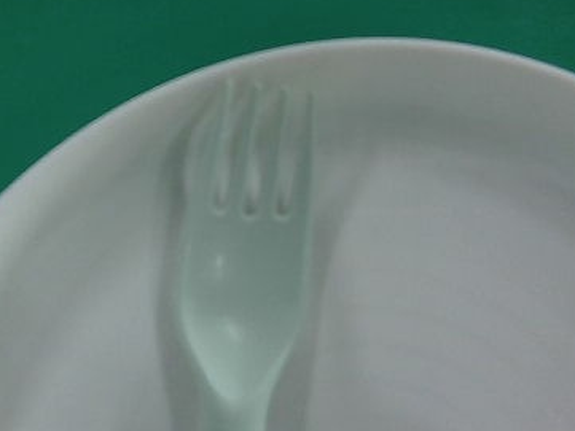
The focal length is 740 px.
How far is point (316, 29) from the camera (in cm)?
14.8
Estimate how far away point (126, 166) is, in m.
0.140
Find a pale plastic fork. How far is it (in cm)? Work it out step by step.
Location: (244, 269)
Opposite edges: (182, 334), (295, 337)
Size in the image = sqrt((295 - 182)**2 + (337 - 334)**2) = 113 px
True size ~ 2.2 cm
Distance = focal length * true size / size in the image = 740 * 2.2 / 113 = 14.4 cm
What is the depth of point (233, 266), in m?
0.141
